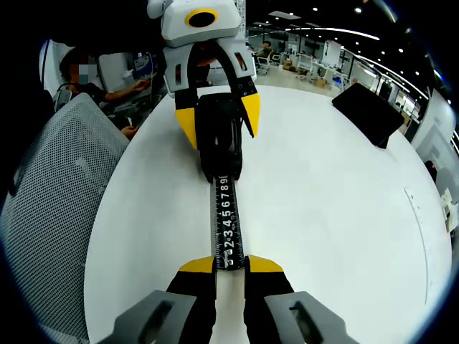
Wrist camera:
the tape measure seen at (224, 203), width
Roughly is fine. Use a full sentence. The width across the tape measure seen at (224, 203) works out to 2 cm.
